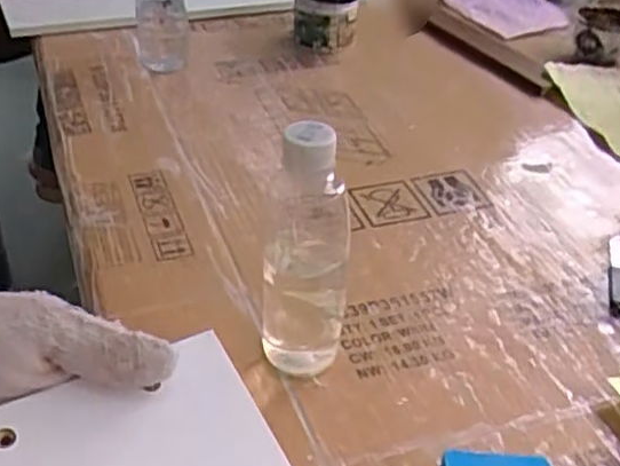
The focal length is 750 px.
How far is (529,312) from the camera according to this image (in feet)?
1.940

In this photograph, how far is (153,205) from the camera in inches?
26.13

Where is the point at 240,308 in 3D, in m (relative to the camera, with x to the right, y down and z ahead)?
(-0.054, 0.059, 0.582)

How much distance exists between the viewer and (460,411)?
51.3cm

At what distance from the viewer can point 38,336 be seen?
0.302m

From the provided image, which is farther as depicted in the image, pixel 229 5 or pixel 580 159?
pixel 229 5

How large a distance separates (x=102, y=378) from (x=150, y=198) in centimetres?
37.6

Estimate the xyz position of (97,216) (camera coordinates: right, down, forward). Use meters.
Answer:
(-0.184, -0.014, 0.648)

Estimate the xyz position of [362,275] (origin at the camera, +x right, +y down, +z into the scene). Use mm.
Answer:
(41, 34, 598)

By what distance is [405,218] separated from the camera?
0.672m

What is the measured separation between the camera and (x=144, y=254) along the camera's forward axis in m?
0.622

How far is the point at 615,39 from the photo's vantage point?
34.55 inches

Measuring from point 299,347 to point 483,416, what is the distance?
5.37 inches

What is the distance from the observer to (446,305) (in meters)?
0.589

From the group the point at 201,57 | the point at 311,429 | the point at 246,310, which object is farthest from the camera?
the point at 201,57

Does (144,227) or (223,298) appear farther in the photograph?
(144,227)

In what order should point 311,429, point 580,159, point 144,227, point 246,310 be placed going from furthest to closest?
point 580,159
point 144,227
point 246,310
point 311,429

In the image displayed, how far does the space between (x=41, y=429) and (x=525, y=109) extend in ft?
2.148

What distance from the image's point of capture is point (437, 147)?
0.791 metres

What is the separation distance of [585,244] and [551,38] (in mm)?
370

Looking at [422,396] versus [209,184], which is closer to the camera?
[422,396]

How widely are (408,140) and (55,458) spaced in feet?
1.815

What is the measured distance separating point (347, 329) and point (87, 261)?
0.712 feet
